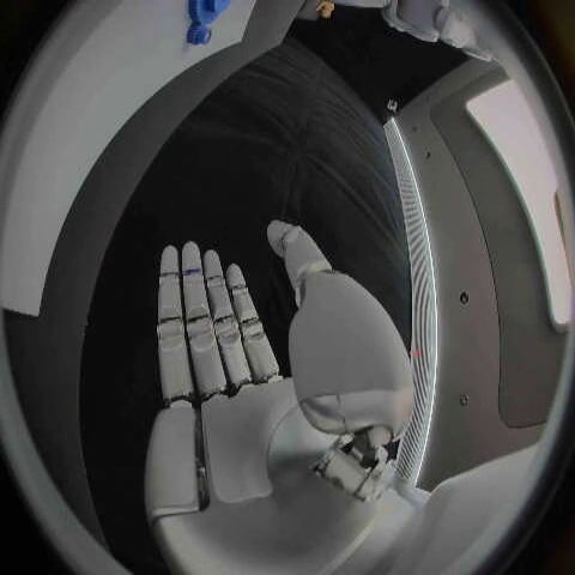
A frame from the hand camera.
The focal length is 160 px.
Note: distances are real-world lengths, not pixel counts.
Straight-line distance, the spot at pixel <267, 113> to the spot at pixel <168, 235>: 71 centimeters.
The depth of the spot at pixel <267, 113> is 67 centimeters.
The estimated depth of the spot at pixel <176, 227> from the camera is 44 centimeters.
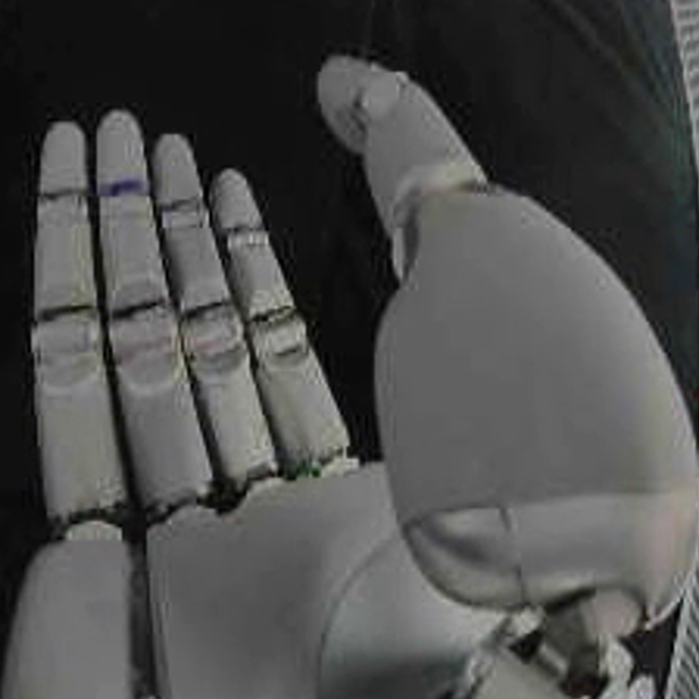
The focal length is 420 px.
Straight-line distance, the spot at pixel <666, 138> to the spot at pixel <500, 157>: 82 centimeters.
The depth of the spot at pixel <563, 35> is 81 centimeters.
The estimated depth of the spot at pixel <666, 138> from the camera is 103 centimeters.
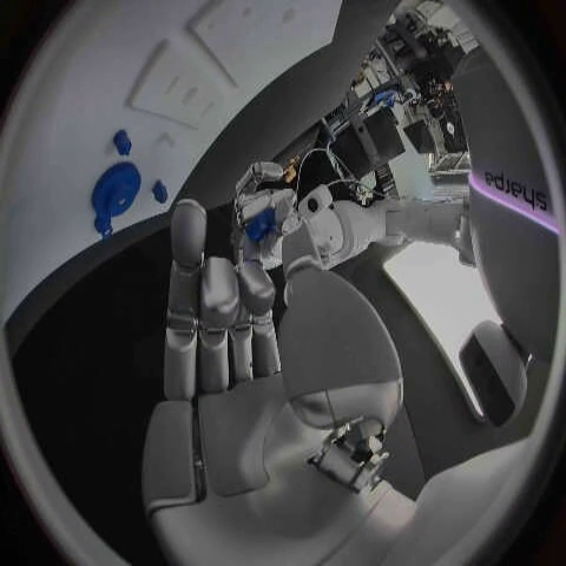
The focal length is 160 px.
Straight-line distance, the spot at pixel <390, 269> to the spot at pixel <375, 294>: 39 centimeters.
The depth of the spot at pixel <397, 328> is 160 centimeters.
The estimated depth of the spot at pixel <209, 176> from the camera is 32 centimeters.
